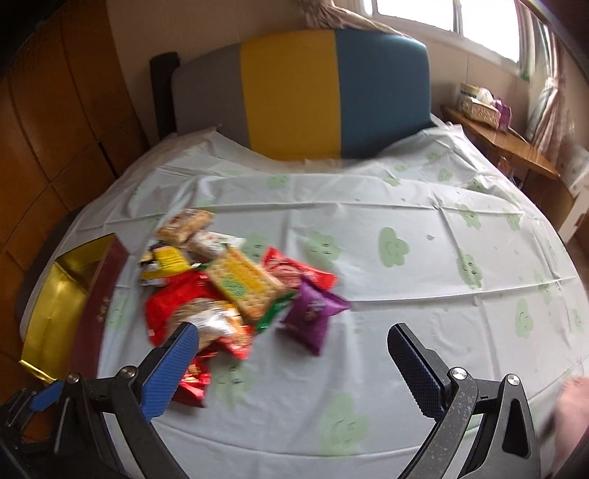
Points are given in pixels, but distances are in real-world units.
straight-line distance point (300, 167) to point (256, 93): 37 cm
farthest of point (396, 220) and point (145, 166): point (145, 166)
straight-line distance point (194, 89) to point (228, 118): 23 cm
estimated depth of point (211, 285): 26 cm
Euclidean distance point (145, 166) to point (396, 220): 79 cm
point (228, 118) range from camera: 80 cm
